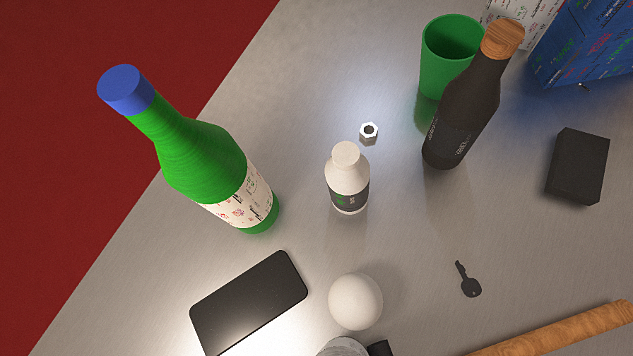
The z-distance from the camera to the box at (578, 167) is 433 millimetres.
Comparing the surface at (587, 159) with the bottle at (193, 153), the nearer to the camera is the bottle at (193, 153).
Given the cup at (448, 44) and the surface at (241, 152), the farther one from the lens is the cup at (448, 44).
The z-distance from the camera to the surface at (355, 214) is 469 millimetres.
Along the camera's viewing axis, the surface at (197, 278) is 463 millimetres out.
Relative to the camera, the surface at (545, 351) sits at a depth of 362 millimetres.
Going straight from the box at (578, 167) to the cup at (448, 44) covers 247 millimetres.
Relative to the camera, the surface at (218, 324) sits at a depth of 429 millimetres.
